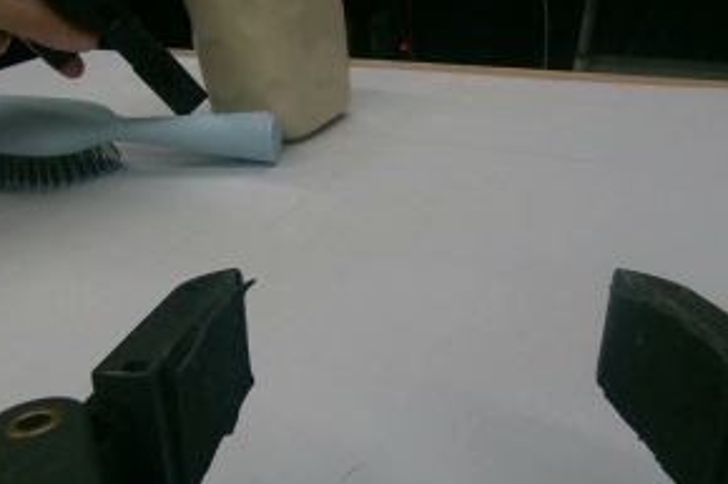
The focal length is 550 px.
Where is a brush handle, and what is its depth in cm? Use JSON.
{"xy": [232, 134], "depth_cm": 32.0}
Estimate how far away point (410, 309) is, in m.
0.212
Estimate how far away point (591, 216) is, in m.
0.259
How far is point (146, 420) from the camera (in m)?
0.067
